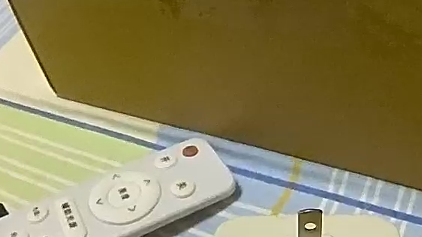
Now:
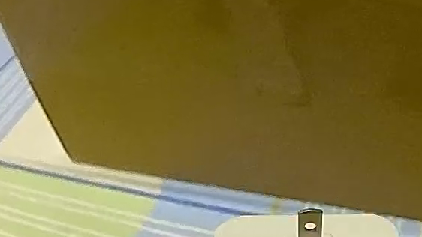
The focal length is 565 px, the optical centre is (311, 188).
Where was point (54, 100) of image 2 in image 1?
[39, 24]
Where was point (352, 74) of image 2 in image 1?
[417, 11]
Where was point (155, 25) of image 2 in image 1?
out of view
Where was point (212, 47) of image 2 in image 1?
out of view
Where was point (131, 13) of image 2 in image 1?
out of view
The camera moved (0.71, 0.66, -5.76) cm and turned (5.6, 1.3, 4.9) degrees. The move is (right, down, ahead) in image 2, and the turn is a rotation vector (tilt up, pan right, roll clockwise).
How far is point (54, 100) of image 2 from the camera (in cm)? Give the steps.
In image 1: (39, 24)
Lens distortion: too large to triangulate
Depth ≈ 29.1 cm
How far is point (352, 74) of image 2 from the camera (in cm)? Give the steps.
In image 1: (417, 11)
Lens distortion: too large to triangulate
Depth ≈ 21.8 cm
